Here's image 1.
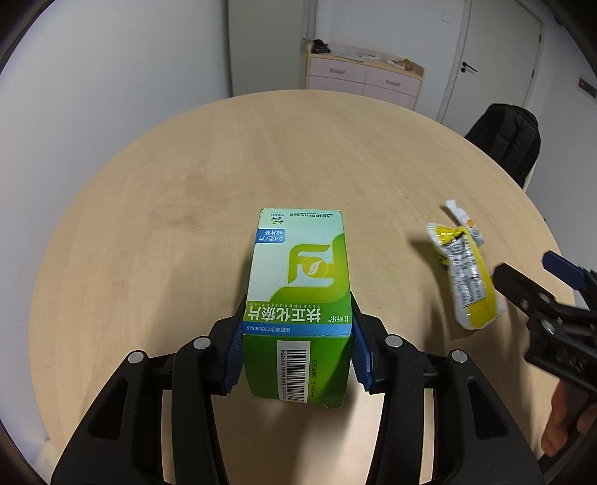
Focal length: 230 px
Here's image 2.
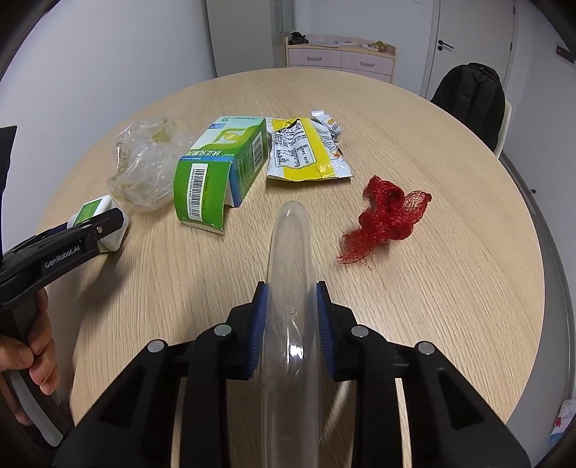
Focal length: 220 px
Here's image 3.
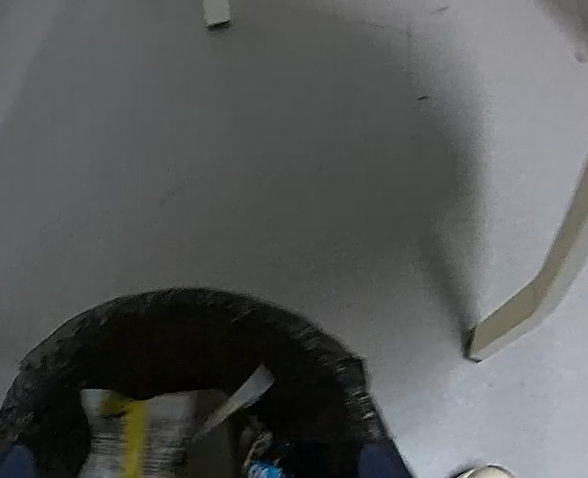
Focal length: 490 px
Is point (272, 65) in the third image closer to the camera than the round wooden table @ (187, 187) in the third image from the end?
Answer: no
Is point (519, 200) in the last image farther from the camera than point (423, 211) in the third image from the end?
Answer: yes
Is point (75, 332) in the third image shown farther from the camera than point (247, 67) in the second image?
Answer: no
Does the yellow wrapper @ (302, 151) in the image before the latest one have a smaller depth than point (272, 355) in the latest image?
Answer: yes
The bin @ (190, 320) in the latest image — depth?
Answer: roughly 317 mm
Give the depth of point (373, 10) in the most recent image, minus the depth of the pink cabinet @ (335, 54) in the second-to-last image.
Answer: -295 mm
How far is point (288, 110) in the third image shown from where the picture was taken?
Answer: roughly 716 mm
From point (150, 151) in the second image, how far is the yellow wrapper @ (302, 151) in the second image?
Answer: roughly 129 mm
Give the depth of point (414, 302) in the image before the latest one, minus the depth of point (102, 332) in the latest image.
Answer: -173 mm
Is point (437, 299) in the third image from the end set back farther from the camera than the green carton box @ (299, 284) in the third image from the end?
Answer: yes
